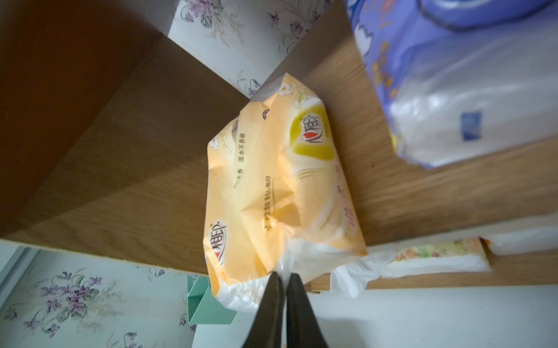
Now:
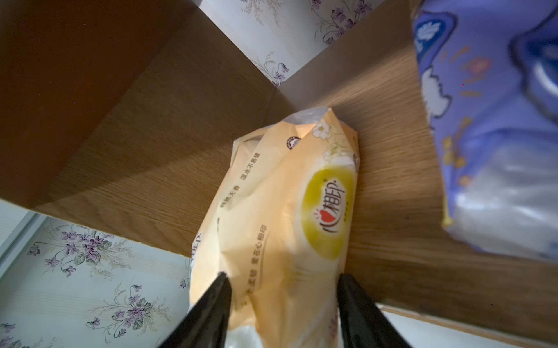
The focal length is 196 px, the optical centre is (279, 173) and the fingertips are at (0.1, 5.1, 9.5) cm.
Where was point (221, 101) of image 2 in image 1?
[195, 115]
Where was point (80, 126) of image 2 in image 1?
[50, 149]
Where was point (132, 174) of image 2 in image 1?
[111, 192]
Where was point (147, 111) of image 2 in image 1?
[121, 131]
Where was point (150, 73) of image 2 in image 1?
[121, 96]
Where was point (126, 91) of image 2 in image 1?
[97, 114]
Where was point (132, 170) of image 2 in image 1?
[110, 189]
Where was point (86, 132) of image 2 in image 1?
[58, 155]
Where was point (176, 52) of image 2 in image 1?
[146, 75]
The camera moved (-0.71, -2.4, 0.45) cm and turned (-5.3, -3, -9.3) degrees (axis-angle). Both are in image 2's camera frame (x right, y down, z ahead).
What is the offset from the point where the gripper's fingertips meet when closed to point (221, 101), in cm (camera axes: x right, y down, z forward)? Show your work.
Same point in image 1: (195, 115)
Lens distortion: small, but non-square pixels can throw off triangulation
Estimated depth ≈ 24.5 cm
Right of the camera ≈ -7.3 cm
Down from the camera ≈ -8.3 cm
From the fingertips = (right, down, depth) - fingertips = (-7.3, -8.3, 24.5) - (0.1, 5.1, 9.5) = (-7.4, -13.4, 15.0) cm
Would the fingertips close on that exact spot? no
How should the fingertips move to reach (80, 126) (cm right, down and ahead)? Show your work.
Same point in image 1: (50, 149)
Lens distortion: small
Without the rotation = (50, 149) rotated by (5.3, 3, 9.3) degrees = (76, 97)
Parallax in y = 97 - 126 = -29 px
Pixels from centre = 97 - 173 = -76 px
Depth = (focal length · move down - pixels from centre · move ahead) / parallax = (196 · (-2.4) - (-76) · 0.45) / (-29) = (-470.4 - (-34.2)) / (-29) = -436.2 / (-29) = 15.0 cm
Right of the camera ≈ -15.3 cm
Down from the camera ≈ -3.3 cm
From the fingertips = (right, down, depth) - fingertips = (-15.3, -3.3, 15.0) - (0.1, 5.1, 9.5) = (-15.4, -8.4, 5.5) cm
Would the fingertips close on that exact spot? no
